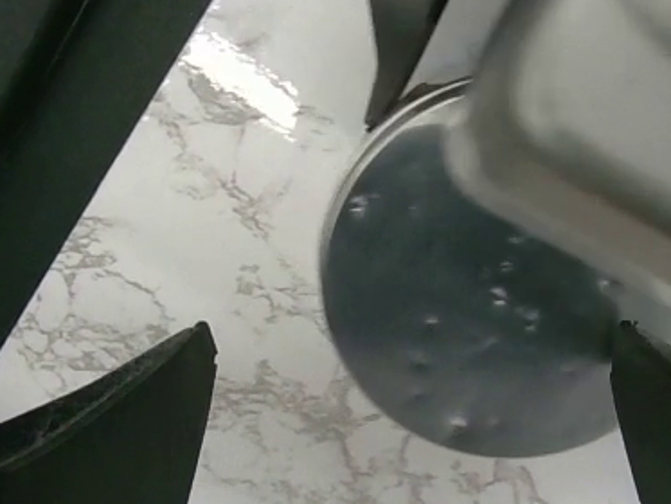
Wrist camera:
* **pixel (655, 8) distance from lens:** 4 cm.
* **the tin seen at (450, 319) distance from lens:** 15 cm.
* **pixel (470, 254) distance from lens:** 14 cm.
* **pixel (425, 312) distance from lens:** 15 cm.
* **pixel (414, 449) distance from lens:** 27 cm.
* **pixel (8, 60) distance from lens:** 24 cm.
